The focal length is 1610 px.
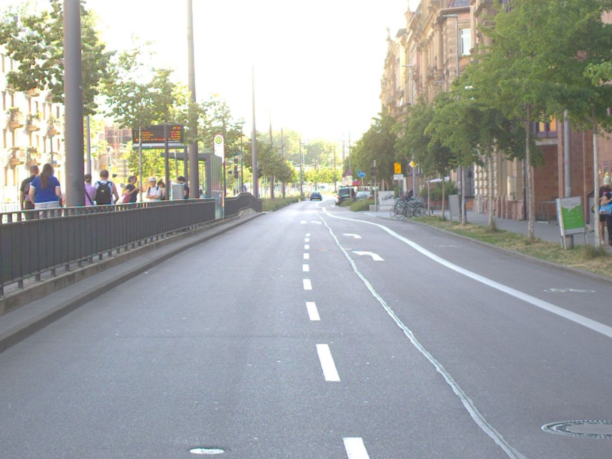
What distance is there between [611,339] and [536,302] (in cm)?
545

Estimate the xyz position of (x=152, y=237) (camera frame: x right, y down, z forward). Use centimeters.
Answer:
(-334, 17, 3504)

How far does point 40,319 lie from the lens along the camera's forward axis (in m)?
17.9

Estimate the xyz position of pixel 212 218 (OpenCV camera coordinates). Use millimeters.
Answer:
(-3091, -350, 53052)

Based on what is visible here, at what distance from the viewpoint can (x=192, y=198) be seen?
48627mm

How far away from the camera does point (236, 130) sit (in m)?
74.9

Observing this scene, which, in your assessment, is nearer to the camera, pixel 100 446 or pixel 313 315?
pixel 100 446

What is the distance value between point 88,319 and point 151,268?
10.0m

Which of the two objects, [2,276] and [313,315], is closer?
[2,276]

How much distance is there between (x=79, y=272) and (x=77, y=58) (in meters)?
7.54

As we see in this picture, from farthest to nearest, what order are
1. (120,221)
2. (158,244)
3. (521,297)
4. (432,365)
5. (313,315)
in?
(158,244) > (120,221) > (521,297) > (313,315) > (432,365)

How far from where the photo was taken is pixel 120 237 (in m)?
29.3

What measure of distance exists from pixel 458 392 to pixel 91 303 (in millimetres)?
9146

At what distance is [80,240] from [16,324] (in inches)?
283

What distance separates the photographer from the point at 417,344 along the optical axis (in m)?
16.3

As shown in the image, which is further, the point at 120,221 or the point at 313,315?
the point at 120,221

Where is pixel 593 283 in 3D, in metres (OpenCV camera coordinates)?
(4.86, 0.90, 27.15)

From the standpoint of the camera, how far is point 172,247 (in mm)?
38280

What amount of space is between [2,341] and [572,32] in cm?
2090

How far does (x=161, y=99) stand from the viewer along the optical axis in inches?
1691

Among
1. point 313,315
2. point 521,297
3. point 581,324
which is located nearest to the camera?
point 581,324

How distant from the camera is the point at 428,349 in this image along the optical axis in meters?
15.7

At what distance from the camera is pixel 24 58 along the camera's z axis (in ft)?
101
